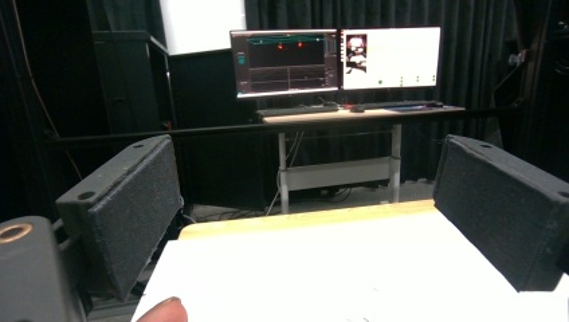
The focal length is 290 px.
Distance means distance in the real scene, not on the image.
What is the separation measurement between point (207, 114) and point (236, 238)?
1.750 m

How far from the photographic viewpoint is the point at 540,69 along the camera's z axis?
128.2 centimetres

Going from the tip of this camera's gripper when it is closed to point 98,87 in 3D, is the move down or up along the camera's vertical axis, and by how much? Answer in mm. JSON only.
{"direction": "up", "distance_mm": 297}

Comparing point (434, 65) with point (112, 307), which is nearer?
point (112, 307)

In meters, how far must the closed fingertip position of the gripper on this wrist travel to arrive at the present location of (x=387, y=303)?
0.241

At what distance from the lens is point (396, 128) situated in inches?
76.16

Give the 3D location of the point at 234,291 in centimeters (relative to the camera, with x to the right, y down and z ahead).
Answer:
(-5.9, 15.3, 34.1)

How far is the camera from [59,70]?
1110 mm

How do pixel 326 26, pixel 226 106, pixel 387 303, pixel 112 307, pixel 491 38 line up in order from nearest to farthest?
pixel 387 303 < pixel 112 307 < pixel 226 106 < pixel 326 26 < pixel 491 38

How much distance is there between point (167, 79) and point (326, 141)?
53.04 inches

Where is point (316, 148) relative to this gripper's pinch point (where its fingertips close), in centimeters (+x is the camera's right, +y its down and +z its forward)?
(26.1, -11.5, 242.1)

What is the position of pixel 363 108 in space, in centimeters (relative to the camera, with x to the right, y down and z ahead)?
(43.2, -29.4, 160.7)

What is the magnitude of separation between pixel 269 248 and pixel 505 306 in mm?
285

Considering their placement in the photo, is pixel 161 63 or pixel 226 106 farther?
pixel 226 106

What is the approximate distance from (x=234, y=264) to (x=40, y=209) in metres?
1.132

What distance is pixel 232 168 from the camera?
213.1 cm

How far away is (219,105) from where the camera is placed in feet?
6.733

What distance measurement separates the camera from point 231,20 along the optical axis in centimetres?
223.3

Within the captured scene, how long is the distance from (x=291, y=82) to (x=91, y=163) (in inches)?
44.96

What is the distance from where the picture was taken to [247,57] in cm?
169.7

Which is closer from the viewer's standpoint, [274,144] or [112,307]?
[112,307]

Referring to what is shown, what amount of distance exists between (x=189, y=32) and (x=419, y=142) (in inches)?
84.16

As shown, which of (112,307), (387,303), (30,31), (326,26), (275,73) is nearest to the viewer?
(387,303)

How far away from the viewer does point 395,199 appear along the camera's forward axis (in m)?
2.068

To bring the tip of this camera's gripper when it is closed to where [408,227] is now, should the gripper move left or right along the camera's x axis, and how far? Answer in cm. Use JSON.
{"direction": "right", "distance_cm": 19.2}

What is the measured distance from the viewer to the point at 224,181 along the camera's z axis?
7.147 ft

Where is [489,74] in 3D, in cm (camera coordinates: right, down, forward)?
(173.2, -73.6, 244.7)
